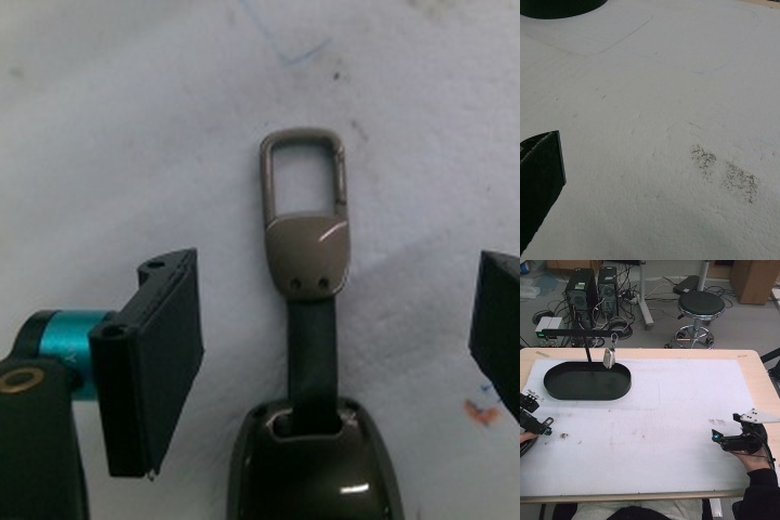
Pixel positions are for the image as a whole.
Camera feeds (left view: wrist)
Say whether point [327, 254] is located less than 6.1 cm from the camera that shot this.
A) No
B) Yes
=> A
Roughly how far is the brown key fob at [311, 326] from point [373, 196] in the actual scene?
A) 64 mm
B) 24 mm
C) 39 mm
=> C
